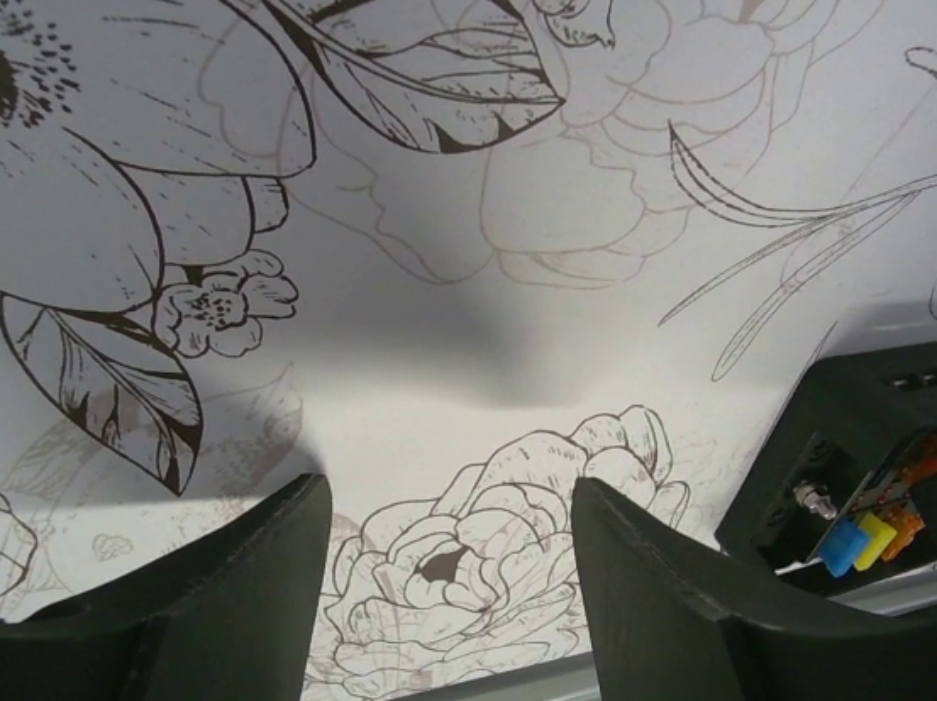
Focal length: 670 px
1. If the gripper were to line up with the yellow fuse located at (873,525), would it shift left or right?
Right.
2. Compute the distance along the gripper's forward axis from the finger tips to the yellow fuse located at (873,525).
About 25 mm.
